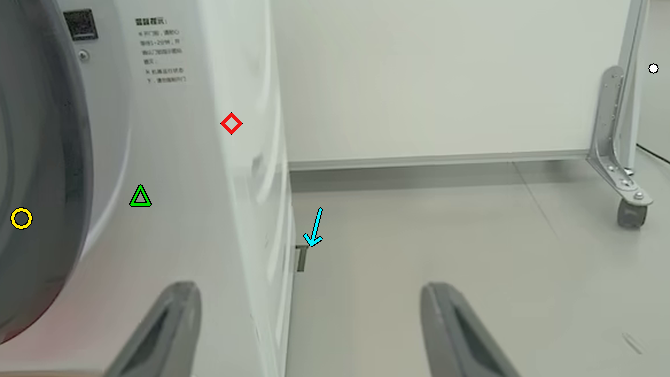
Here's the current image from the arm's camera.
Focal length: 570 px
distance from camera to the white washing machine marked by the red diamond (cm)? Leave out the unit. 41.8
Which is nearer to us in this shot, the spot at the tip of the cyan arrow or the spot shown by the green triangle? spot shown by the green triangle
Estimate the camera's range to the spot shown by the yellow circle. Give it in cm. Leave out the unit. 37.2
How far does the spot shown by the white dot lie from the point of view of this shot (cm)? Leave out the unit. 172.0
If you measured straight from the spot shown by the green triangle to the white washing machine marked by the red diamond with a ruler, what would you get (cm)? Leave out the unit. 8.8
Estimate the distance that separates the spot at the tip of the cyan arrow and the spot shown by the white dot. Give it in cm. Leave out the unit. 129.4
